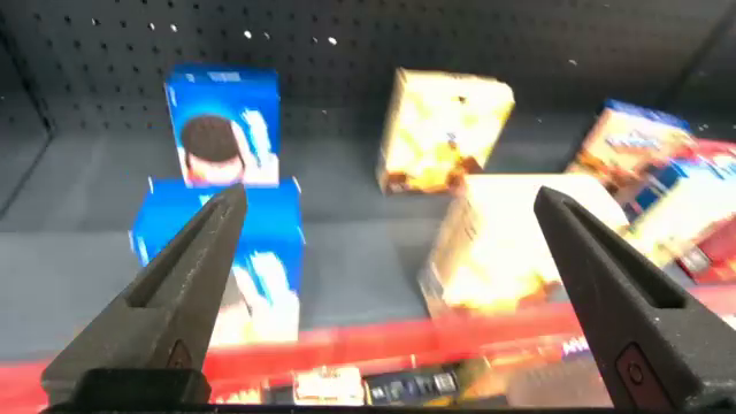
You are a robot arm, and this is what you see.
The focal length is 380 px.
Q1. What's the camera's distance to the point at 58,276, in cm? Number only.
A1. 31.4

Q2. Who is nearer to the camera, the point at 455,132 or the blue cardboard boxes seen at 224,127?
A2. blue cardboard boxes seen at 224,127

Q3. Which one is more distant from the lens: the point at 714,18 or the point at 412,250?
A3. point at 714,18

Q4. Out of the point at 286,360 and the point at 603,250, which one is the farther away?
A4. point at 286,360

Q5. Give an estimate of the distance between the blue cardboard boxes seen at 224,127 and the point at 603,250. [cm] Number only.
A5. 31.8

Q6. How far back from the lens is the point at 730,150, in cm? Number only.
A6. 51.5

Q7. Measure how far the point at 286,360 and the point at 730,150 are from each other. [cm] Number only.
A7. 64.4

